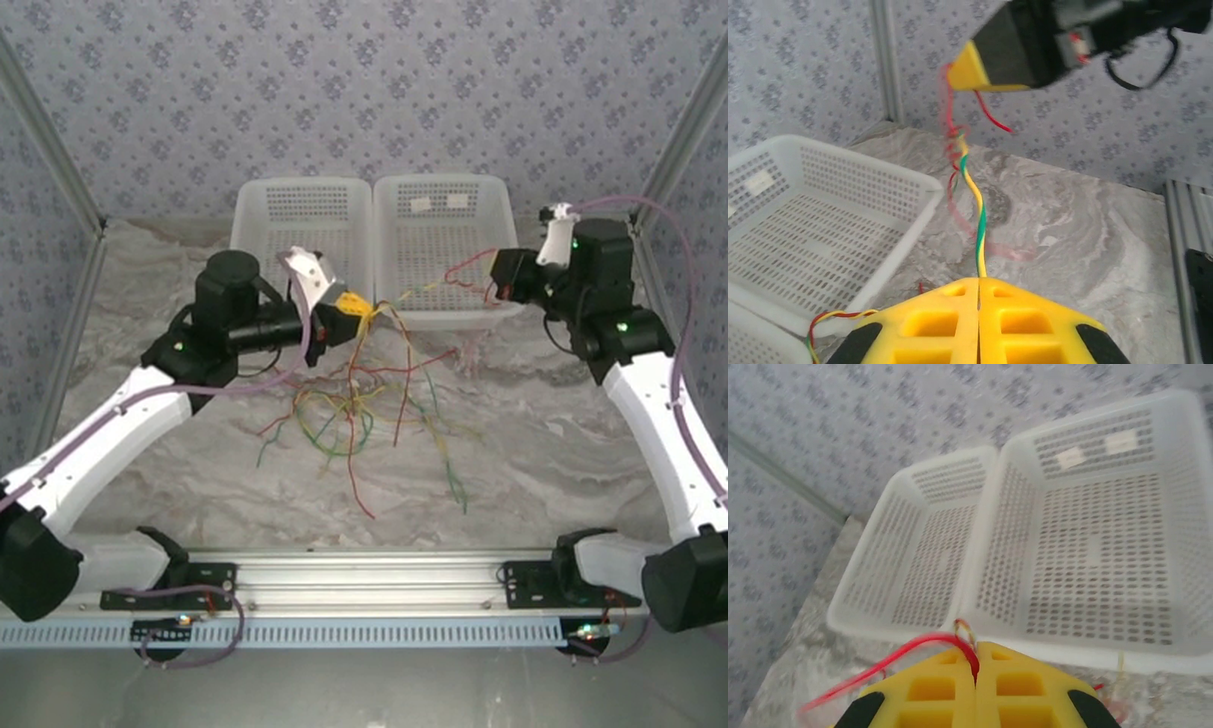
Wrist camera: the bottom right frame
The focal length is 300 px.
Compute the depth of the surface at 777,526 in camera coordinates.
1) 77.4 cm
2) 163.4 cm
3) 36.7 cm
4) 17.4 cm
1)
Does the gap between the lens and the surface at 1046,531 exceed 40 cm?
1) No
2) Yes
2)
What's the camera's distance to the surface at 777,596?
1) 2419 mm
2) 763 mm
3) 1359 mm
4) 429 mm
2)
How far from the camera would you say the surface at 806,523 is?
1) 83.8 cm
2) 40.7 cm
1)
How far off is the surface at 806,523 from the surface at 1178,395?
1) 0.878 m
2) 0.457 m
1)
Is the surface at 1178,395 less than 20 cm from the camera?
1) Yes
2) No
2)
